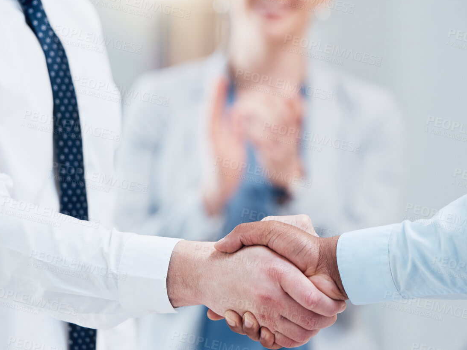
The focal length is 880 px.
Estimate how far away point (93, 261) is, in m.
0.826
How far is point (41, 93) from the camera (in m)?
0.895
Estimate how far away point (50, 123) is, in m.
0.893
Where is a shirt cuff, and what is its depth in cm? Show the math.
Location: (146, 275)
Edge pixels: (143, 316), (149, 236)
Apparent size = sqrt((149 - 143)^2 + (316 - 236)^2) = 80 px
Real size ≈ 7.6 cm
Distance from the camera = focal length * real size / apparent size = 880 * 7.6 / 80 = 83.6 cm
